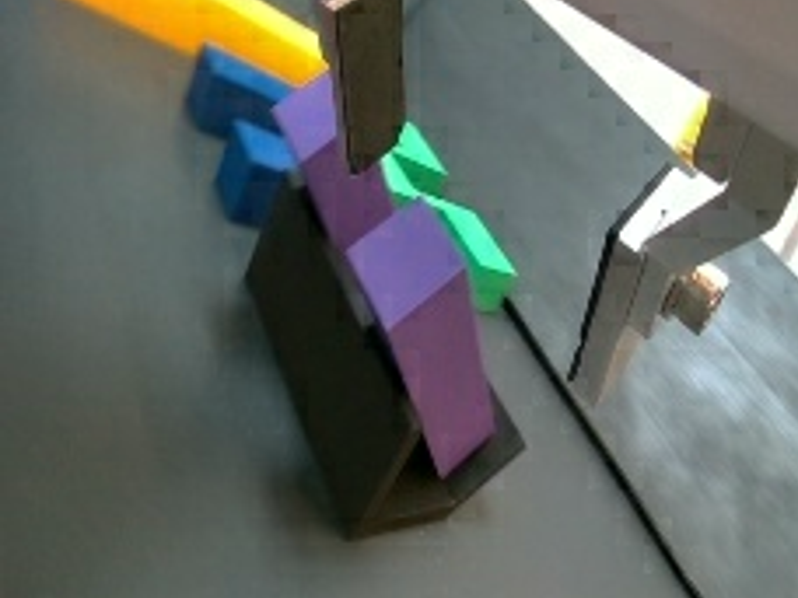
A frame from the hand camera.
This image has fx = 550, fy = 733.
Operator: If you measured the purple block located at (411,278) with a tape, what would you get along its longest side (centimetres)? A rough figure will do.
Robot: 10 cm
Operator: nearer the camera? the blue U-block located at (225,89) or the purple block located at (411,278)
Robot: The purple block
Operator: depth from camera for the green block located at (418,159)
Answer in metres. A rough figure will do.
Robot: 0.45 m
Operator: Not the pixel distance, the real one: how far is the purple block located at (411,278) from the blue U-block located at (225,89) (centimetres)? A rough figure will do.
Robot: 21 cm
